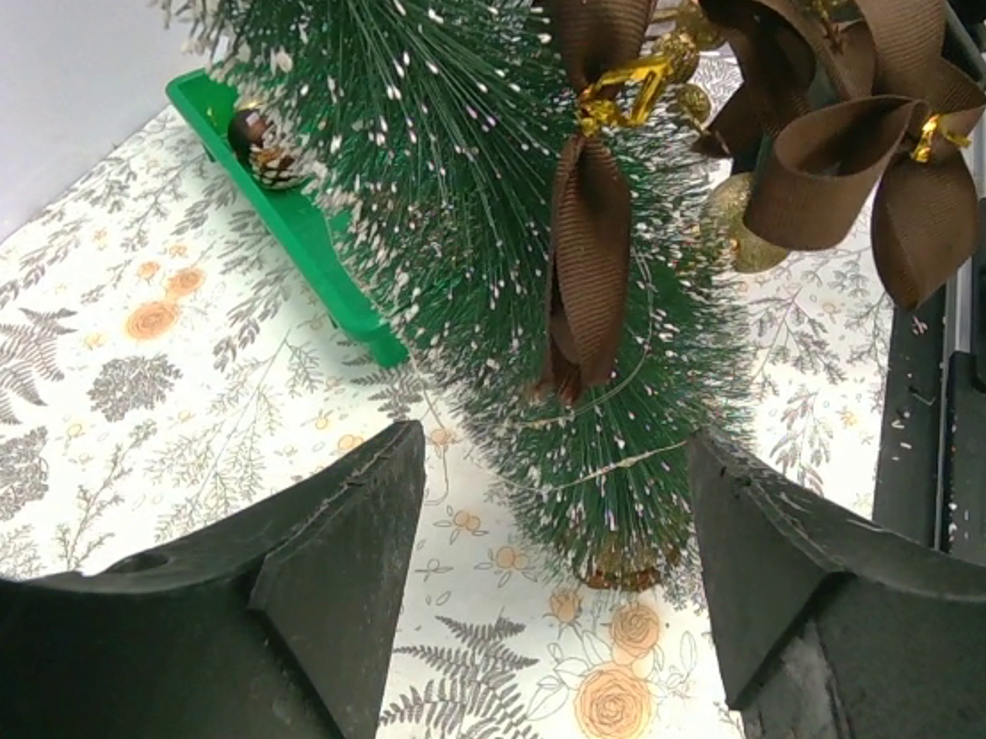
Q1. Estimate the distance from the camera to the tree near <390, 41>.
A1. Roughly 10.5 cm.

Q2. Please say whether the tree near <390, 41> lies to the right of the robot's hand.
A2. no

